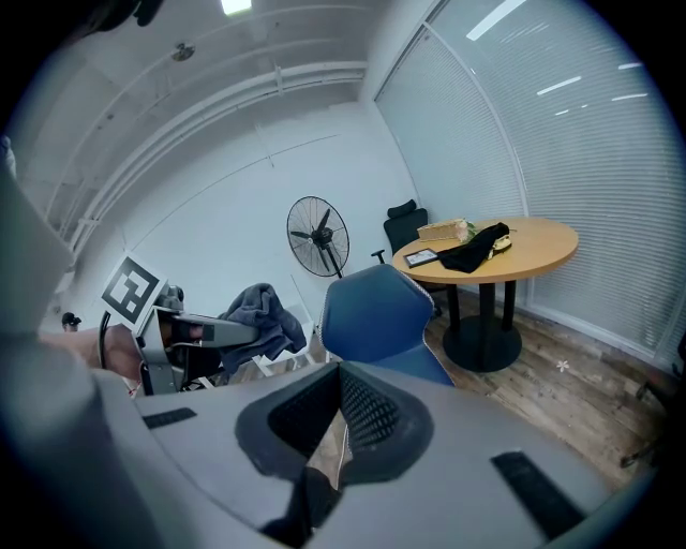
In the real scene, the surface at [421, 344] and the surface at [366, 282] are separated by 36.6cm, point to point.
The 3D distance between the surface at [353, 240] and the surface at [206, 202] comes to 172.2cm.
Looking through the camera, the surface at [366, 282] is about 61.5cm away.
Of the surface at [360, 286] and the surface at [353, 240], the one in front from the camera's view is the surface at [360, 286].
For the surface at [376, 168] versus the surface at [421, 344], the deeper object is the surface at [376, 168].
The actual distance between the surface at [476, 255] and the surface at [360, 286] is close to 42.5cm.
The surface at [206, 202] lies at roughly 136.5cm from the camera.
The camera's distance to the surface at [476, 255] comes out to 44.8cm.
